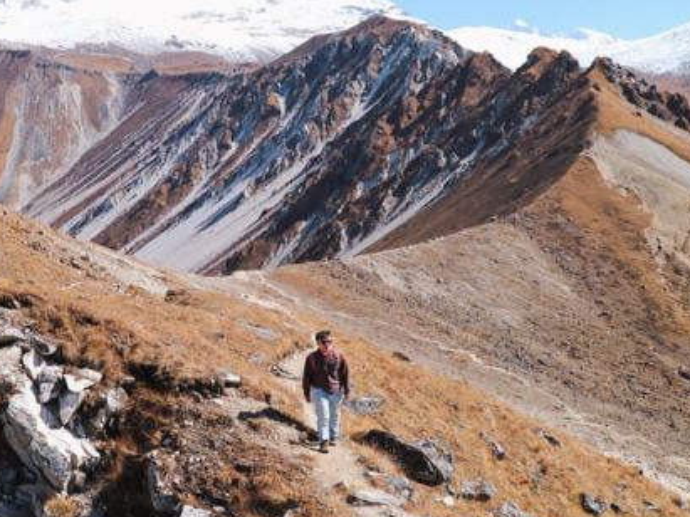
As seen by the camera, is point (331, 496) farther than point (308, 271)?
No

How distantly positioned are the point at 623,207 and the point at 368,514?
62665 millimetres

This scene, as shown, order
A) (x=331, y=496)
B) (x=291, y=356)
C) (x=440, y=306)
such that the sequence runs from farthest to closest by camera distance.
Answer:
1. (x=440, y=306)
2. (x=291, y=356)
3. (x=331, y=496)

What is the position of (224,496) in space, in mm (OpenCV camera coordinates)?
(-1823, 3587, 12039)

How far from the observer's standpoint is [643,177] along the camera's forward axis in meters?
76.8

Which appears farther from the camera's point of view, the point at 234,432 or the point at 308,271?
the point at 308,271

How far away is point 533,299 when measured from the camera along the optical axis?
57594 mm

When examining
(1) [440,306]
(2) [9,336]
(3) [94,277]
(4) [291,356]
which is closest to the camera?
(2) [9,336]

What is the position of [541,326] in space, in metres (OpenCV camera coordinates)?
(12.70, 4.47, 54.60)

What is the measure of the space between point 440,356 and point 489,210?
1313 inches

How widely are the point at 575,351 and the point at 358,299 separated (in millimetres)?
13909

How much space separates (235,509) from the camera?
11.7 metres

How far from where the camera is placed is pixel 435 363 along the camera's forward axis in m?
45.9

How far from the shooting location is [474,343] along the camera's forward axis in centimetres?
5122

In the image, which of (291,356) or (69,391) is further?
(291,356)

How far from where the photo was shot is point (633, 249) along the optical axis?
211 ft

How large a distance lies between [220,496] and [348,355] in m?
11.0

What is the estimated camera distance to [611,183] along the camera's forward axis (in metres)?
74.3

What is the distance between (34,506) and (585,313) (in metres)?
49.0

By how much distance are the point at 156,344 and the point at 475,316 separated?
4147 cm

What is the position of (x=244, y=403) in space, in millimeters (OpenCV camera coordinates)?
(-1839, 2649, 14607)

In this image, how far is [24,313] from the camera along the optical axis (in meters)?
15.9

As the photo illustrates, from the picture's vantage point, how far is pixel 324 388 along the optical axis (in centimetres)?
1441
